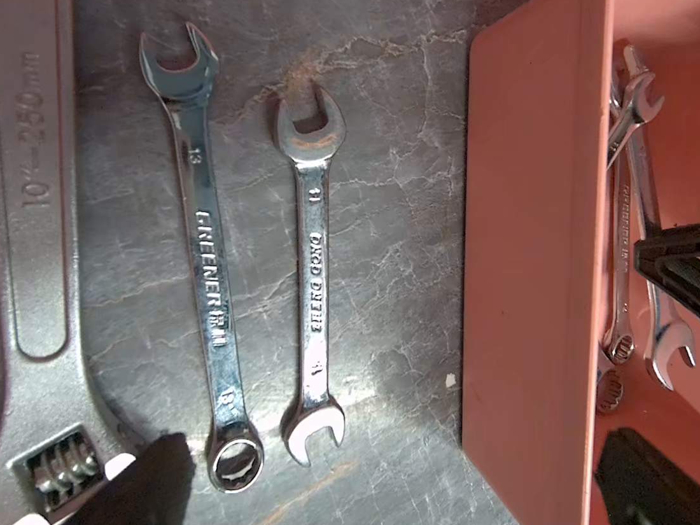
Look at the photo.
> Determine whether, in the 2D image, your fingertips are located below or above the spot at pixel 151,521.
above
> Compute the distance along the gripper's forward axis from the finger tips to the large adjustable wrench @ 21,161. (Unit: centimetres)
6.0 centimetres
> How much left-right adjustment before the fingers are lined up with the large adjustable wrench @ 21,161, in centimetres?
11.4 centimetres left
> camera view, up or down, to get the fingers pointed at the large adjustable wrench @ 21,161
up
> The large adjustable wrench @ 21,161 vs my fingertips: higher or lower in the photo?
higher
